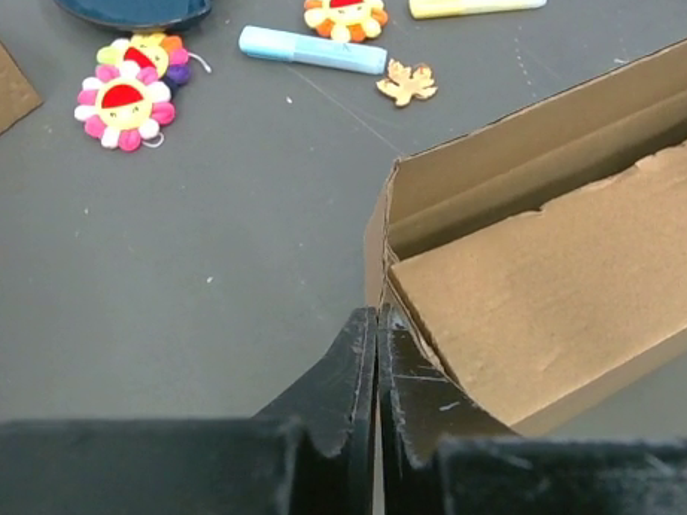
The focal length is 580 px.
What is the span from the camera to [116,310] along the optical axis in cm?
37.6

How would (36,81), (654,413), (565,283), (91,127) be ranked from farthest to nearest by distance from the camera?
(36,81)
(91,127)
(654,413)
(565,283)

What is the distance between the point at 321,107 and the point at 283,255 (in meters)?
0.130

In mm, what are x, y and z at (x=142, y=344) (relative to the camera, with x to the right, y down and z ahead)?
(-123, 53, 364)

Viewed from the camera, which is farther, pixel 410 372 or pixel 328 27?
pixel 328 27

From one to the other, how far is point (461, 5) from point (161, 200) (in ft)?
0.964

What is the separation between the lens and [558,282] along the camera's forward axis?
179mm

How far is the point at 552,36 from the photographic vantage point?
0.477m

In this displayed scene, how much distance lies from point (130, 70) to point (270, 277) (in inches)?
7.73

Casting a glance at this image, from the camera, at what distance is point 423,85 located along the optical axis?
450 mm

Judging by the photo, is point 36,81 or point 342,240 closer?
point 342,240

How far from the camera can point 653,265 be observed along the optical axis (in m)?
0.180

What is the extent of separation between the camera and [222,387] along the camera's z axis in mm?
350

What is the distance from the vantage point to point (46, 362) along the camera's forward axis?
0.361 metres

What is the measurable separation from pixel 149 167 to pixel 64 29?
17.5cm

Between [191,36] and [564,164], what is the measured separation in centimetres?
38.1

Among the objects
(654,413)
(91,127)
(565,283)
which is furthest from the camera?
(91,127)

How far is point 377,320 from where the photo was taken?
13.5 centimetres

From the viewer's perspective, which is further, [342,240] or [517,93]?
[517,93]

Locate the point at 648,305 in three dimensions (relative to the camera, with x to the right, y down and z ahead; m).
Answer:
(0.093, 0.015, 0.173)

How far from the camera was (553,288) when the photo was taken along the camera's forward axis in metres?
0.178

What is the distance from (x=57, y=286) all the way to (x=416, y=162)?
298 millimetres

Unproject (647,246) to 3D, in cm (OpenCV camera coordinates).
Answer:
(9.9, -0.4, 18.4)
